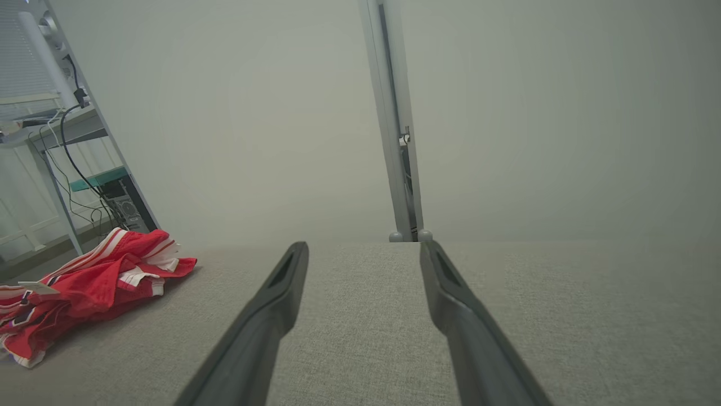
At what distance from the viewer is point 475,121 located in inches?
22.11

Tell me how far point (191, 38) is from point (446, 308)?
89.4 centimetres

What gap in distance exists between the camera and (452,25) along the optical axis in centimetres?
50.2

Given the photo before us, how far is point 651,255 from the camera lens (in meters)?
0.300

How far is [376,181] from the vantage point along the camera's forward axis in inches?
27.21

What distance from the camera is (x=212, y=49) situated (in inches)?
26.65

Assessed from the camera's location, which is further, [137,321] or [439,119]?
[439,119]

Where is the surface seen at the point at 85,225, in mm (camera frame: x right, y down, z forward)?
(-2141, 8, 2089)

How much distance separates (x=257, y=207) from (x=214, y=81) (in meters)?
0.359

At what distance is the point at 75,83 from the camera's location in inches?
43.55

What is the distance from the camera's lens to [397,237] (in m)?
0.743

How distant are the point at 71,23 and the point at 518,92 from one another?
1264 mm

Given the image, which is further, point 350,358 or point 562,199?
point 562,199

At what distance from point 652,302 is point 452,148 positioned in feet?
1.448

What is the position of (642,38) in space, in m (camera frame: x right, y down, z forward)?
(0.446, -0.295, 0.413)

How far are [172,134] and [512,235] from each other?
1008mm

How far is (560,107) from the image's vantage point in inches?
19.63

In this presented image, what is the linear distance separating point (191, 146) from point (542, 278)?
37.56 inches

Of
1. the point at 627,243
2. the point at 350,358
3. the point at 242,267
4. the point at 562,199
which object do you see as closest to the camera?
the point at 350,358

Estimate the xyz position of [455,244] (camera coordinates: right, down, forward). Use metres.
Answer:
(0.141, 0.030, 0.417)

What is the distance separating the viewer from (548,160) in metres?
0.546

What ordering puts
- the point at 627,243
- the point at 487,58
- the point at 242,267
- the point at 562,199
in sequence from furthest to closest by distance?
the point at 562,199
the point at 487,58
the point at 242,267
the point at 627,243

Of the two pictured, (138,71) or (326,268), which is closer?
(326,268)
